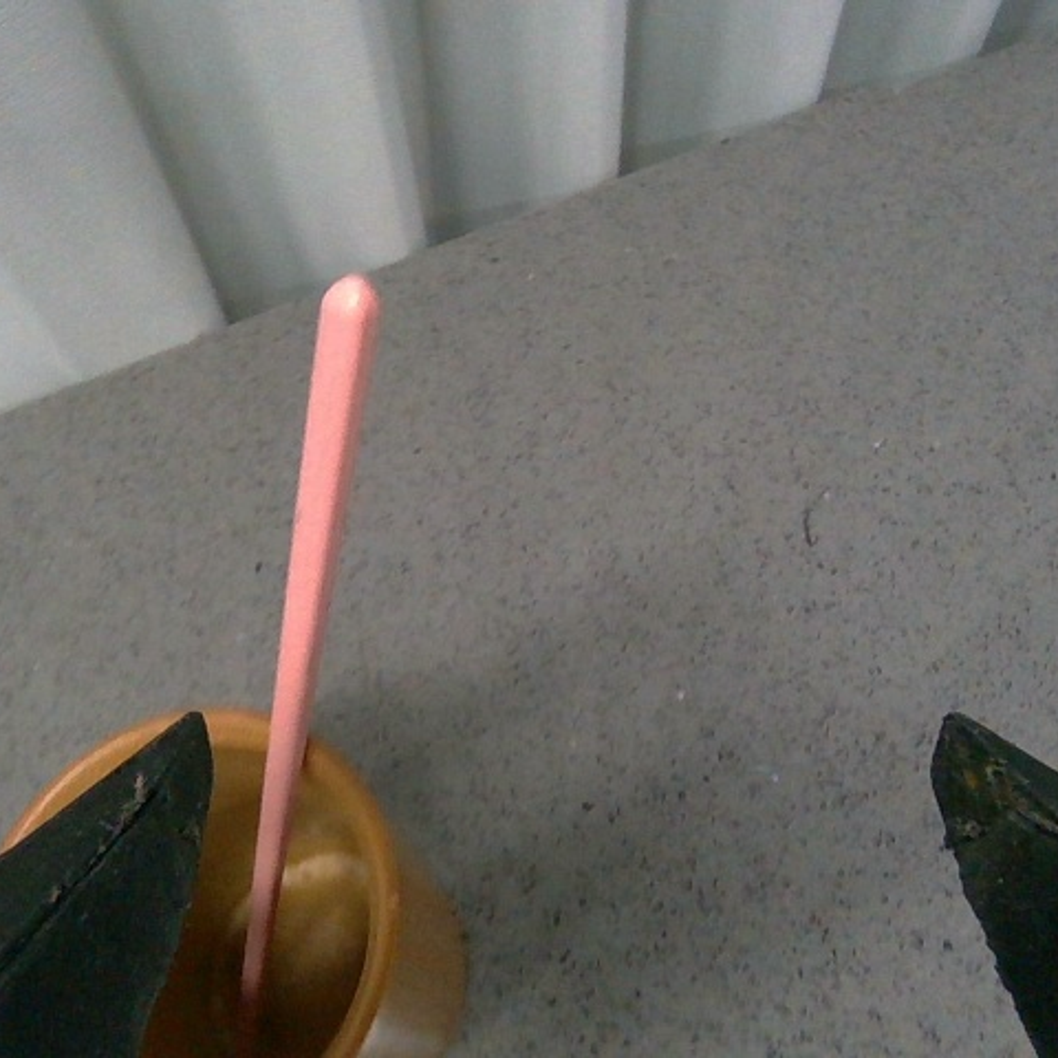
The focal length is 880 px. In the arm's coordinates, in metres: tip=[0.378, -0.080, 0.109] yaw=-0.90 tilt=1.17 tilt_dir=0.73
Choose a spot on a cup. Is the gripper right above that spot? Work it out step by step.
Cup: at (382, 904)
Where the gripper would land: (583, 1016)
Error right in the image ≈ -0.034 m
Error up in the image ≈ 0.000 m
Image right, in the arm's axes = (cos(yaw), sin(yaw)) = (cos(-0.90), sin(-0.90)) = (0.622, -0.783)
Image up, in the arm's axes = (-sin(yaw), cos(yaw)) = (0.783, 0.622)
Move = error right × image right + error up × image up = -0.034 × (0.622, -0.783) + 0.000 × (0.783, 0.622) = (-0.021, 0.027) m
New position = tip + move = (0.378, -0.080) + (-0.021, 0.027) = (0.357, -0.053) m
Distance to move = √((-0.021)² + 0.027²) = 0.034 m
Lined up (within 0.02 m)? 0.034 ≥ 0.02, so no
